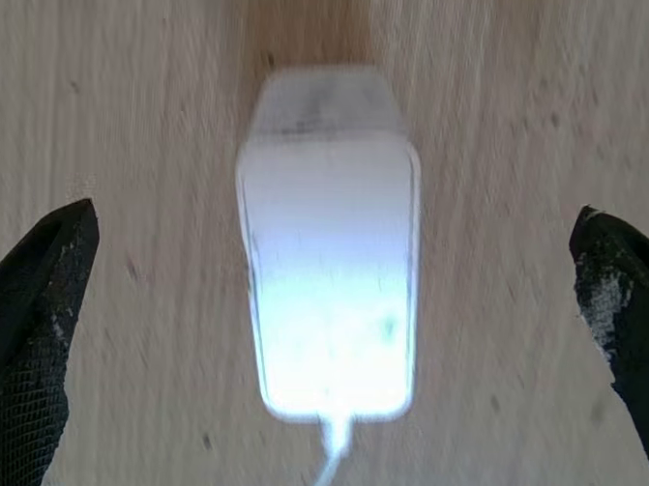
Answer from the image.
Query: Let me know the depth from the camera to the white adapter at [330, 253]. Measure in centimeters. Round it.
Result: 10 centimetres
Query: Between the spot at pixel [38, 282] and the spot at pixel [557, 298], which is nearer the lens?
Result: the spot at pixel [38, 282]
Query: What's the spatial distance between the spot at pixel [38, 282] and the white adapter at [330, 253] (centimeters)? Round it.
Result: 4 centimetres
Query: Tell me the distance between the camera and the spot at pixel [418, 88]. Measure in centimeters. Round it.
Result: 15 centimetres
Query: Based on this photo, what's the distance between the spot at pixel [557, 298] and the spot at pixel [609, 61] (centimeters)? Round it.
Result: 6 centimetres
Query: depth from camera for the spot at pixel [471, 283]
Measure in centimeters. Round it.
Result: 16 centimetres
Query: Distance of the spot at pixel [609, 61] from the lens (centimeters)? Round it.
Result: 15 centimetres
